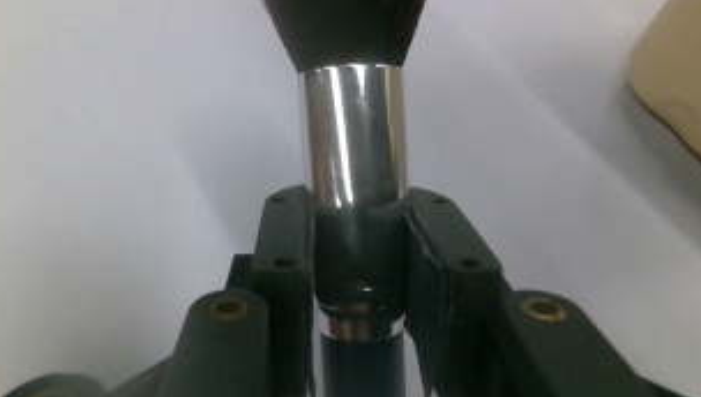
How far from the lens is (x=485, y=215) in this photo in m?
0.177

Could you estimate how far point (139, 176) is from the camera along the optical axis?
177mm

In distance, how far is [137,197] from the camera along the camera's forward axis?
17.4cm

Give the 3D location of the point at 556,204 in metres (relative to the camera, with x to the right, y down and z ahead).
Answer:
(0.071, 0.002, 0.180)

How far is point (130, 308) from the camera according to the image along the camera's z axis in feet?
0.512

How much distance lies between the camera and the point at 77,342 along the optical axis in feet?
0.493

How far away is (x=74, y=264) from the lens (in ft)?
0.530

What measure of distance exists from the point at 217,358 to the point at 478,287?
0.035 meters

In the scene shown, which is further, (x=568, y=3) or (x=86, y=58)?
(x=568, y=3)

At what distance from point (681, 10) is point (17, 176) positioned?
234mm

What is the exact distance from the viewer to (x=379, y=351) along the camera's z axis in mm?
85

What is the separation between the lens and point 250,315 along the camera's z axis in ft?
0.219

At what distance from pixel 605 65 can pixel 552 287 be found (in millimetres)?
100

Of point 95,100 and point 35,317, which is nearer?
point 35,317

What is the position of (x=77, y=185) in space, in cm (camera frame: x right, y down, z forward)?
(-10.0, -0.5, 17.5)

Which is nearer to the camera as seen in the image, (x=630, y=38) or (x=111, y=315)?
(x=111, y=315)

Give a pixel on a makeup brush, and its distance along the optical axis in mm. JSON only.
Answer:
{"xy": [351, 139], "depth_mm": 80}
